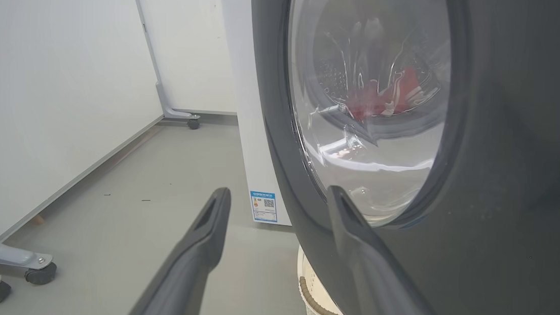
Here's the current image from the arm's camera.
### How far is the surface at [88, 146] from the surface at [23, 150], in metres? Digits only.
0.19

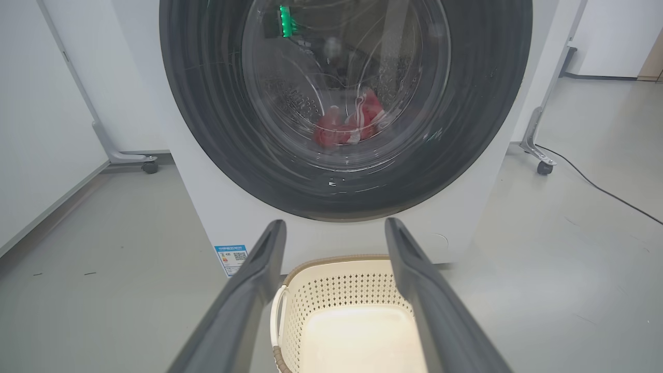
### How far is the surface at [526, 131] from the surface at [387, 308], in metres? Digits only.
1.01

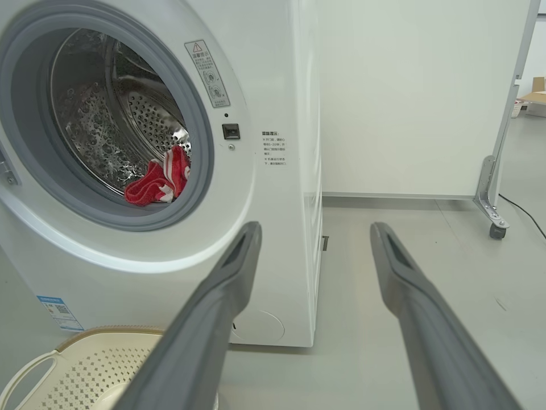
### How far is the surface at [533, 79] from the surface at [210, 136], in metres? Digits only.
3.15

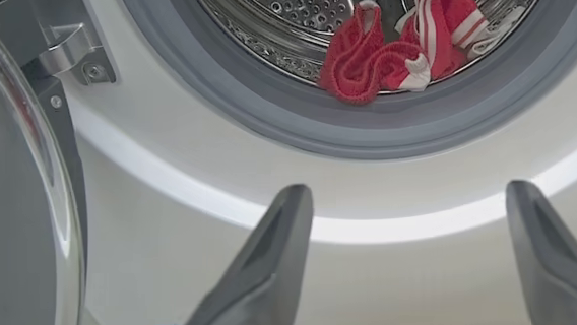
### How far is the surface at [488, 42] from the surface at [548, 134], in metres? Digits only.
0.09

